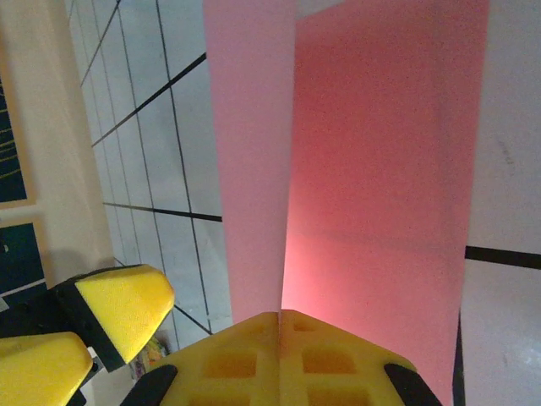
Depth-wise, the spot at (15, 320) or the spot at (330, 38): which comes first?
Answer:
The spot at (330, 38)
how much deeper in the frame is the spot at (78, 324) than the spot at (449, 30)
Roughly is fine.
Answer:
11 cm
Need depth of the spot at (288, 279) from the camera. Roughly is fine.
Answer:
17 cm
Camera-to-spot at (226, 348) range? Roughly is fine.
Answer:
7 cm
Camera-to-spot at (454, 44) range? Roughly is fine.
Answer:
9 cm
